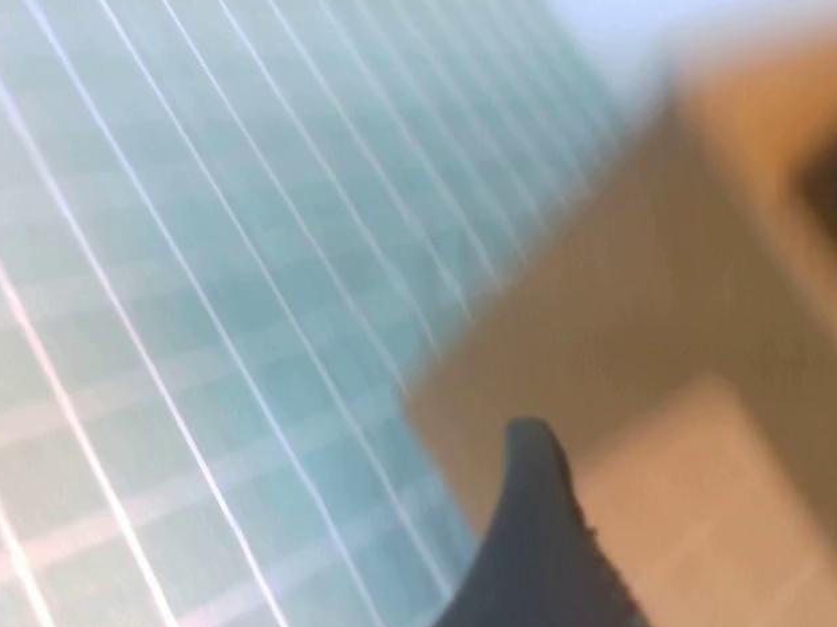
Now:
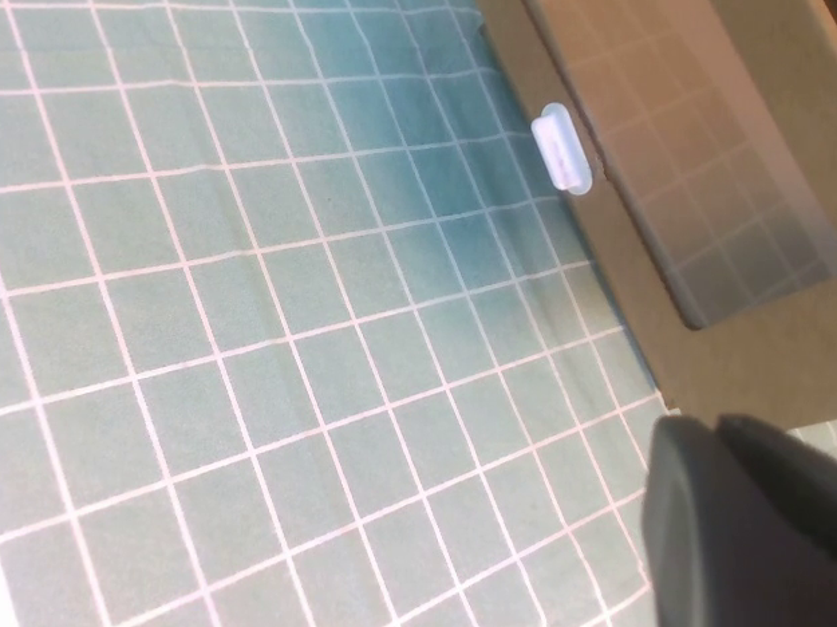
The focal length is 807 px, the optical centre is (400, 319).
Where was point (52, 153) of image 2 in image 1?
out of view
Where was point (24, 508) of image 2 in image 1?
out of view
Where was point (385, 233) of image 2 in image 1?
out of view
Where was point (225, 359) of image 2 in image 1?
out of view
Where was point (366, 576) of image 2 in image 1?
out of view
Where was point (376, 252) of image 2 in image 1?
out of view
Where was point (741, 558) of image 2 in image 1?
on the gripper
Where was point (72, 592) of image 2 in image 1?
out of view
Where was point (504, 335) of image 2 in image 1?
out of view
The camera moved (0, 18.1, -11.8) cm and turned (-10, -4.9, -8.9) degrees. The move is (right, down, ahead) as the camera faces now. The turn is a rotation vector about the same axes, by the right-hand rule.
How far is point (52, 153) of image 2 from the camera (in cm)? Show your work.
Match in image 1: out of view, so can't triangulate
Depth by eye: about 37.5 cm
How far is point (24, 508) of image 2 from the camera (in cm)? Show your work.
Match in image 1: out of view, so can't triangulate
Depth by eye: about 31.6 cm
